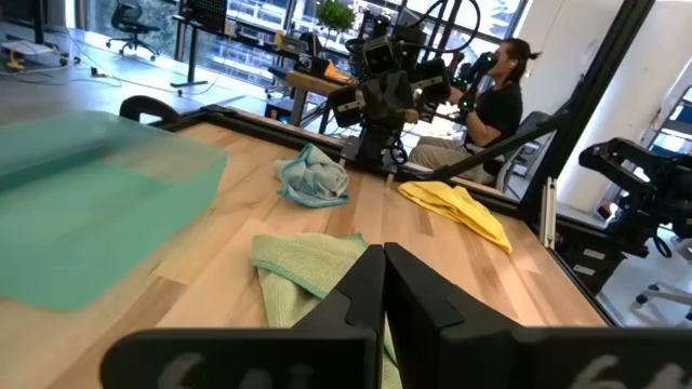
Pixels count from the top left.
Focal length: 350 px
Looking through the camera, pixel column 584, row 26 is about 341.1 centimetres away.
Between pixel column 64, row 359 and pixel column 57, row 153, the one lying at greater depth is pixel column 57, row 153.
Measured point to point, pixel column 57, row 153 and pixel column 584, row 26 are 433.8 centimetres apart.
